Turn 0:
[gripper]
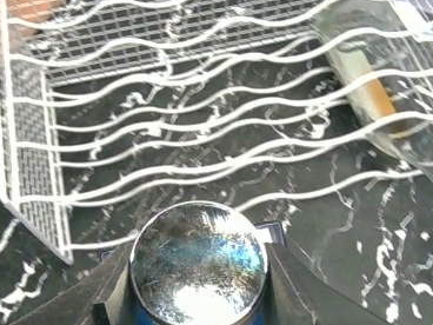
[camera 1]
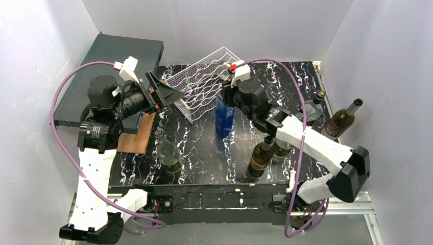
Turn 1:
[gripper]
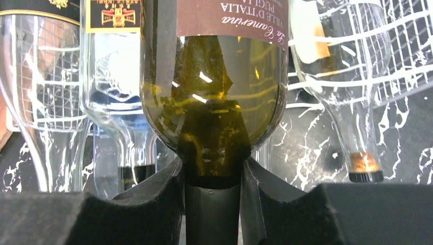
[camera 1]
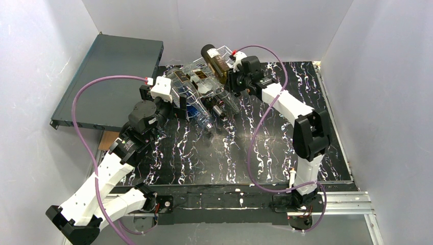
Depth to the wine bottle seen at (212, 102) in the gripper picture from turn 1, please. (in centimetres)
8.3 cm

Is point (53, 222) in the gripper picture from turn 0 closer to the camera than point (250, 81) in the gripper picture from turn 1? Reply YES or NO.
NO

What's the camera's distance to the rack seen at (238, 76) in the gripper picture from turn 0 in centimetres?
53.3 cm

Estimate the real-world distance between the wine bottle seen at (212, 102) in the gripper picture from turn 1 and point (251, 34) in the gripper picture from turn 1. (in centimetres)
2.9 cm

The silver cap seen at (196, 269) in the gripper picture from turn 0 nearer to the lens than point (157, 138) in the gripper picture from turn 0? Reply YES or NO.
YES

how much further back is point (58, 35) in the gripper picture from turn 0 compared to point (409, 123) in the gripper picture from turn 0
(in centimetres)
8.5 cm

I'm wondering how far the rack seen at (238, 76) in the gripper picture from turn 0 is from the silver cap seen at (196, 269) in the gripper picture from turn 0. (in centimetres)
41.7 cm

